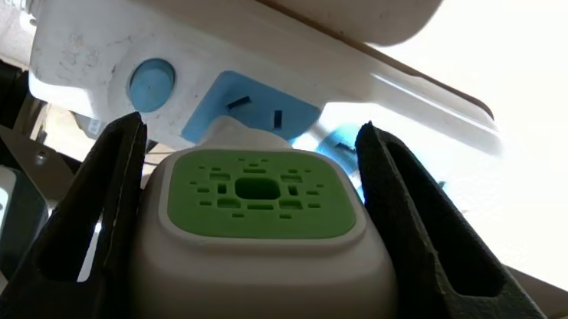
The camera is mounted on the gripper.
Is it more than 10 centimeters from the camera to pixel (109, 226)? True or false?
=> False
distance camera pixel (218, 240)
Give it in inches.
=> The camera is 3.0 inches from pixel (218, 240).
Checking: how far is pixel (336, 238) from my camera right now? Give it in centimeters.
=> Its depth is about 8.0 centimeters.
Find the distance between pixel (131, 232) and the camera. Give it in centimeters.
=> Somewhere near 8.3 centimeters.
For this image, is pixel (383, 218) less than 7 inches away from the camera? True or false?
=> True
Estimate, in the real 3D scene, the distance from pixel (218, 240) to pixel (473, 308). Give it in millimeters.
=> It's about 37 millimeters.
